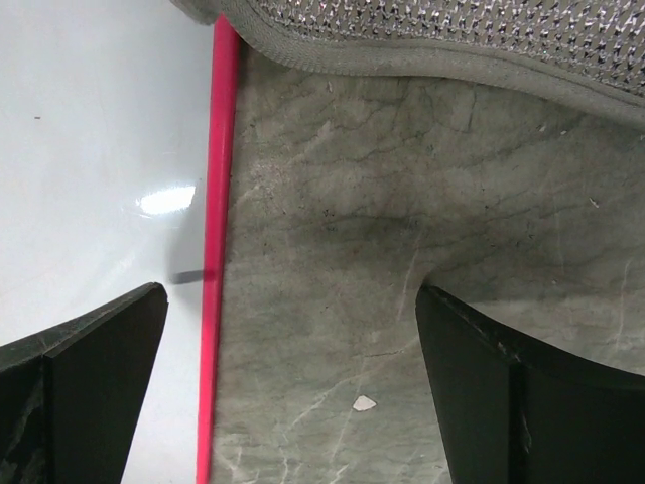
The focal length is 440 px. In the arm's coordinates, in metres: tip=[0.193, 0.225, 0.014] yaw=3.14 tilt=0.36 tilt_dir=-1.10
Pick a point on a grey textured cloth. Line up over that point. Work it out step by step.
Grey textured cloth: at (626, 59)
Spot straight below the gripper: (297, 280)
Gap right in the image ≈ 0.082 m
Gap up in the image ≈ 0.076 m
Image right, in the arm's axes = (cos(yaw), sin(yaw)) = (cos(3.14), sin(3.14)) = (-1.000, 0.002)
Image up, in the arm's axes = (-sin(yaw), cos(yaw)) = (-0.002, -1.000)
Move = gap right · image right + gap up · image up = 0.082 · (-1.000, 0.002) + 0.076 · (-0.002, -1.000) = (-0.082, -0.076) m
Target = tip + move = (0.193, 0.225) + (-0.082, -0.076) = (0.111, 0.149) m
Distance to move = √((-0.082)² + (-0.076)²) = 0.112 m
Lined up before moving (within 0.02 m)? 0.112 ≥ 0.02, so no
